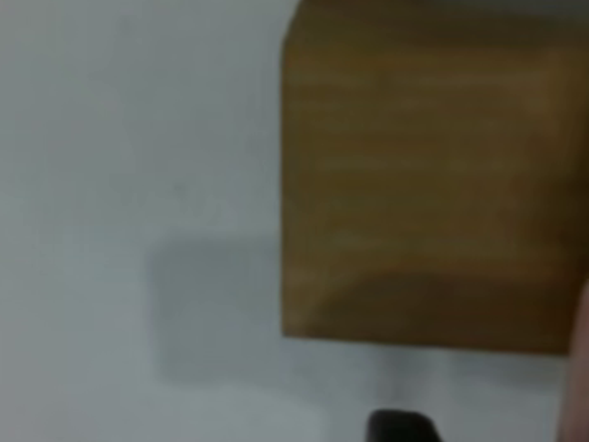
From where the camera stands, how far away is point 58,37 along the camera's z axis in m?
0.154

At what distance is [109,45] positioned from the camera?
0.154 metres

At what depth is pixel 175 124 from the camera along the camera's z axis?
15.8cm

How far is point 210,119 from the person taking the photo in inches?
6.18

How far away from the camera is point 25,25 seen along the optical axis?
154 millimetres

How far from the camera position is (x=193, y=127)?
158mm

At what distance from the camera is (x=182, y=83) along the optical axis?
0.507 ft

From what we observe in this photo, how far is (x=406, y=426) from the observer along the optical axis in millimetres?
120
